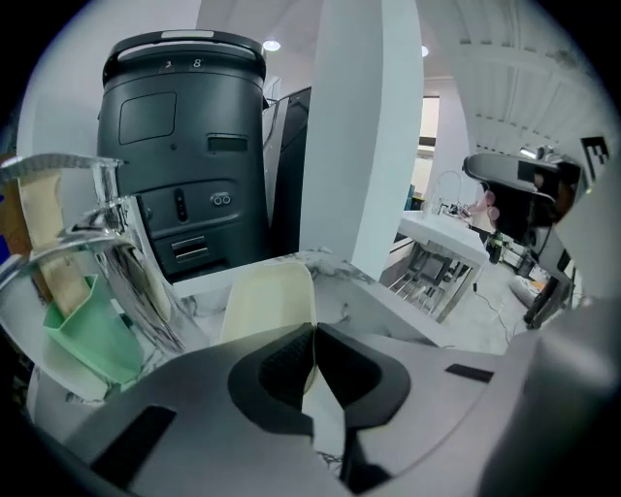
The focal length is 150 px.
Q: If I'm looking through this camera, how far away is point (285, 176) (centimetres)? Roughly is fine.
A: 64
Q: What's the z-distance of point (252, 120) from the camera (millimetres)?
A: 349
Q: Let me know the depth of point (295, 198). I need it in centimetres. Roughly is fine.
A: 62
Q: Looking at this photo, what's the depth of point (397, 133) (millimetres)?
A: 234
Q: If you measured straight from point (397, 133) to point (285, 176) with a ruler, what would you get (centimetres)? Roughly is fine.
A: 52
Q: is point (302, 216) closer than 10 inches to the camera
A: No.
